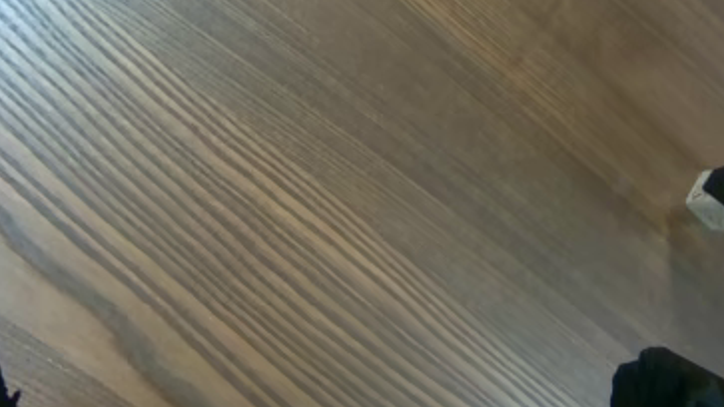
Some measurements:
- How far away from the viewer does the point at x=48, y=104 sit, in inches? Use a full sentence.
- In camera coordinates, the point at x=48, y=104 has a depth of 12.5 inches.
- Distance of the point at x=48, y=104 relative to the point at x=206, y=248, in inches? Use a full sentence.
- Going straight from the point at x=206, y=248 to the point at x=48, y=104 covers 4.3 inches.
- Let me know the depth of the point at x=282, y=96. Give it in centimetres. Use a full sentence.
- Along the camera's viewing axis, the point at x=282, y=96 is 35.7 centimetres out.
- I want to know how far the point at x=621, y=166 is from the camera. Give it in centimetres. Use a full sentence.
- Along the camera's viewing axis, the point at x=621, y=166 is 42.9 centimetres out.
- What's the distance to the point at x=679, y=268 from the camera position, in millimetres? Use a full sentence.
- The point at x=679, y=268 sits 442 millimetres from the camera.
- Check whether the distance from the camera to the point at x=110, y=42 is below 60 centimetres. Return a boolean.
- True
